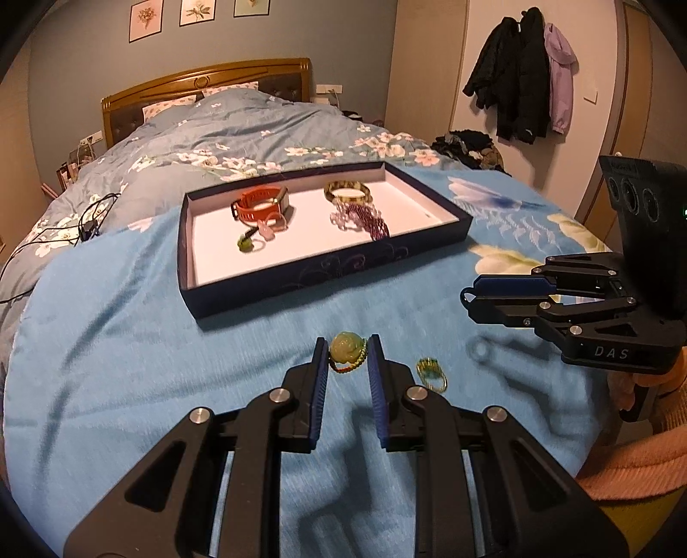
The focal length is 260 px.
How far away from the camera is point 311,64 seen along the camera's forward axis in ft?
5.749

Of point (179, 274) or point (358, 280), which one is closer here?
point (179, 274)

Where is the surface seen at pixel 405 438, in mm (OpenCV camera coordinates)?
(17, 48, 66)

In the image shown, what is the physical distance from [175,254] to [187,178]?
0.353 metres

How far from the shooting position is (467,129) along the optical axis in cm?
162.6

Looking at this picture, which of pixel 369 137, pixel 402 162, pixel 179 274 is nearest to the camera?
pixel 179 274

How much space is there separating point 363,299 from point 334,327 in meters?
0.037

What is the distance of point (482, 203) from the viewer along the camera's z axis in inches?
14.88

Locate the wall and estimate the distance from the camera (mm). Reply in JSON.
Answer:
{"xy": [483, 118], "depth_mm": 1456}

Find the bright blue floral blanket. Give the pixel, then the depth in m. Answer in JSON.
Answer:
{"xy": [129, 365], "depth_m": 0.138}

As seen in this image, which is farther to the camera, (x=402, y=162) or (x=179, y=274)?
(x=402, y=162)

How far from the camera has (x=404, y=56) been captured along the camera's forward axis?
178.7cm

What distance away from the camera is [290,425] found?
0.232 ft

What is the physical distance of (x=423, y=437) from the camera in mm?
62

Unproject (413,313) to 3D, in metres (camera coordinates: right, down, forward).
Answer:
(0.054, 0.029, 0.204)

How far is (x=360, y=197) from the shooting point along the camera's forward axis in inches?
12.76

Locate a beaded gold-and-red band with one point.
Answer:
(348,350)

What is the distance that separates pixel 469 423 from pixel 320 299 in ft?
0.506

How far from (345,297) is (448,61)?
2.268 meters

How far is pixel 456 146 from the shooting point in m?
1.485
